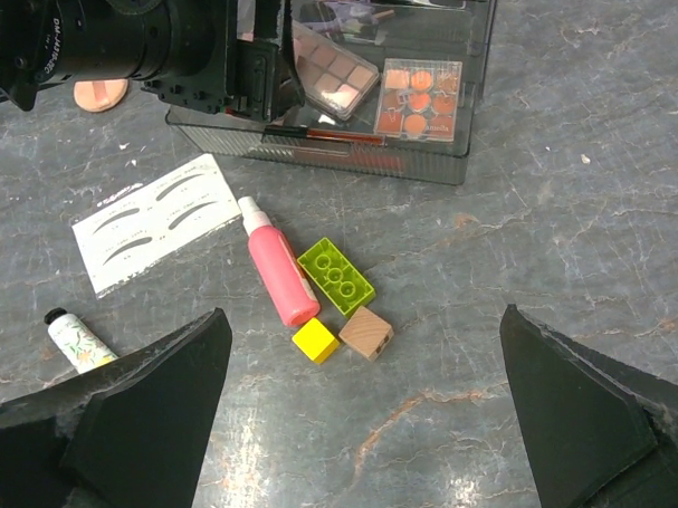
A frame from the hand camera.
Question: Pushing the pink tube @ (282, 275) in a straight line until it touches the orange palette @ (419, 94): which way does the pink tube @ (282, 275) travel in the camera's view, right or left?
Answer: right

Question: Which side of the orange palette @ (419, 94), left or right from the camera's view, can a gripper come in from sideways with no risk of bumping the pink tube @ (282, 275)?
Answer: right

